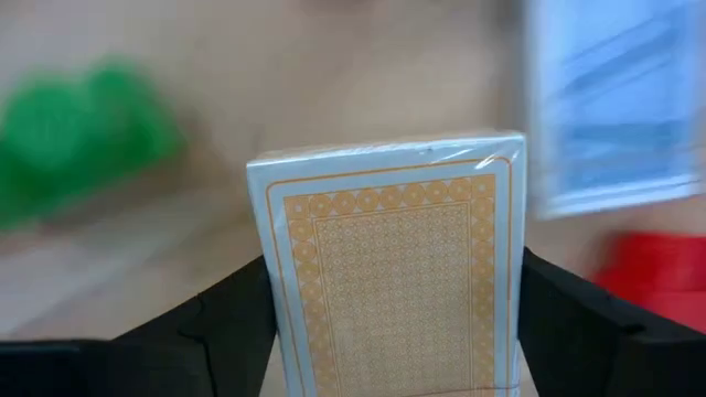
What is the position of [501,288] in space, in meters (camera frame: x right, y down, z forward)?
(0.036, 0.022, 0.089)

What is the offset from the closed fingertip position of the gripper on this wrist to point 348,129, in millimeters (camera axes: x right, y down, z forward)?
(-13, -46, 26)

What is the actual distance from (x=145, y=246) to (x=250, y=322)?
81 mm

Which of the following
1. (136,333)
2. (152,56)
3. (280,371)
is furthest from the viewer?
(280,371)

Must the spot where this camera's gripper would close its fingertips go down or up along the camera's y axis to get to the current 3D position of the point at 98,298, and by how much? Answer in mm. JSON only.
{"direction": "down", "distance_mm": 19}

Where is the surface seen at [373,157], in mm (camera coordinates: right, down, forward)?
(4, -10, 80)

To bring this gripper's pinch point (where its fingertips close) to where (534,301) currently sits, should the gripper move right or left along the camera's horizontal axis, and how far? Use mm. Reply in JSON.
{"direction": "right", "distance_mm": 32}

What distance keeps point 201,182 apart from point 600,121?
148mm

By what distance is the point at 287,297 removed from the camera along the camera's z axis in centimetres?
8.8

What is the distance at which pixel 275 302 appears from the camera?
0.302 feet

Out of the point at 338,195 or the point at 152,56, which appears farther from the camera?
the point at 152,56

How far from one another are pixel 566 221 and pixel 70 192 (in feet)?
0.596

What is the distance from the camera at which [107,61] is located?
12.2 cm

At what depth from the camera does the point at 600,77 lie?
12.4cm

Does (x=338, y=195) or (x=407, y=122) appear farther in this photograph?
(x=407, y=122)

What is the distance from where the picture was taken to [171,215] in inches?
5.30

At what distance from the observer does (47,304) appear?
0.137 metres

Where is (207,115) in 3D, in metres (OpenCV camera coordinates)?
(-0.054, -0.031, 0.129)

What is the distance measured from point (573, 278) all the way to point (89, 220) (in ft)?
0.520

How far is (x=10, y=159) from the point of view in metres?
0.093

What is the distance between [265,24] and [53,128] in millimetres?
72

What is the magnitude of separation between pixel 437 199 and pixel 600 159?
8.7 centimetres

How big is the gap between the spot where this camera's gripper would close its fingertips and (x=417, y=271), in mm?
23

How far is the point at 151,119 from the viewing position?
117 mm

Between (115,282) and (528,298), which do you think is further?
(115,282)

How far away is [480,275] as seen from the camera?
8.8cm

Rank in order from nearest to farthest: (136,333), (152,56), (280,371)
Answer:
(136,333) → (152,56) → (280,371)
